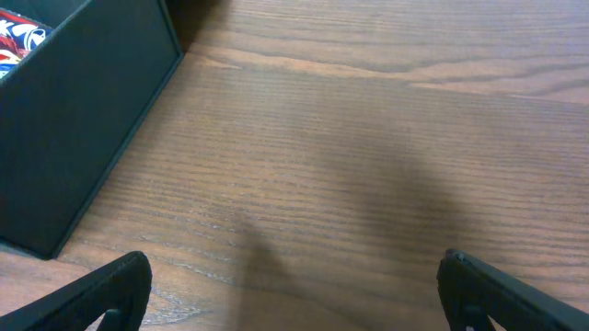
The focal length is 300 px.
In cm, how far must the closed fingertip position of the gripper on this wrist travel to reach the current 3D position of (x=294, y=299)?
6.4

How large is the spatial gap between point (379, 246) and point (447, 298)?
0.075 meters

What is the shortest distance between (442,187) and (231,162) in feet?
0.440

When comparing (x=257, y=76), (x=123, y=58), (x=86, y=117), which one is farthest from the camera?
(x=257, y=76)

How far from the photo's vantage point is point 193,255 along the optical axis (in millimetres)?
162

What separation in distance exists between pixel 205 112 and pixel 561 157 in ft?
0.809

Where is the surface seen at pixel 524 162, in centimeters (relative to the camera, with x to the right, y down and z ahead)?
(15.3, -0.1, 19.5)

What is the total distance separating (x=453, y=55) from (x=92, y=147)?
0.283 meters

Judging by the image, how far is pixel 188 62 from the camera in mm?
250

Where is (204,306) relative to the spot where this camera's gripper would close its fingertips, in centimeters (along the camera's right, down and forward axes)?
(-4.3, 3.6, 5.3)

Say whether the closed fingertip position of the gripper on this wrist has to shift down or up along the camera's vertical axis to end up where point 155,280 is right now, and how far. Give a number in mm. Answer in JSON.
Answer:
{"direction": "down", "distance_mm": 26}

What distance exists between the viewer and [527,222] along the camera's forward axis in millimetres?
172

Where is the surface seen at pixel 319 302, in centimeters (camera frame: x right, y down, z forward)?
(1.4, 6.9, 14.9)

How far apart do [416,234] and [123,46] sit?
0.688ft

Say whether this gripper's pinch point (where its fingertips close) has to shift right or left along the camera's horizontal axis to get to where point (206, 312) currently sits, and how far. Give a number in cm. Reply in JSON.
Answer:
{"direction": "left", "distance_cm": 4.2}

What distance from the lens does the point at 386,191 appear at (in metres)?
0.183

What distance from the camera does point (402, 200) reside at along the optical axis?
0.180m

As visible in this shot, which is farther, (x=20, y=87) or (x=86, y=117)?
(x=86, y=117)

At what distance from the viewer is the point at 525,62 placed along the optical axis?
252 millimetres

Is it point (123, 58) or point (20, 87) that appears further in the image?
point (123, 58)

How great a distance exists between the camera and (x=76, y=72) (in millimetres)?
155

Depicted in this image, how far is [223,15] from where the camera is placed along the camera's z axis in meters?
0.289

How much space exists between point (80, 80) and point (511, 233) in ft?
0.830

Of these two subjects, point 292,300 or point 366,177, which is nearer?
point 292,300

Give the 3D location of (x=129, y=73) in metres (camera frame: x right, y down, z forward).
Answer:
(-0.106, -0.060, 0.194)

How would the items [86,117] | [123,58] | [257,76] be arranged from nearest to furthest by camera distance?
[86,117] < [123,58] < [257,76]

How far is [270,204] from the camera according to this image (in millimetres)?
178
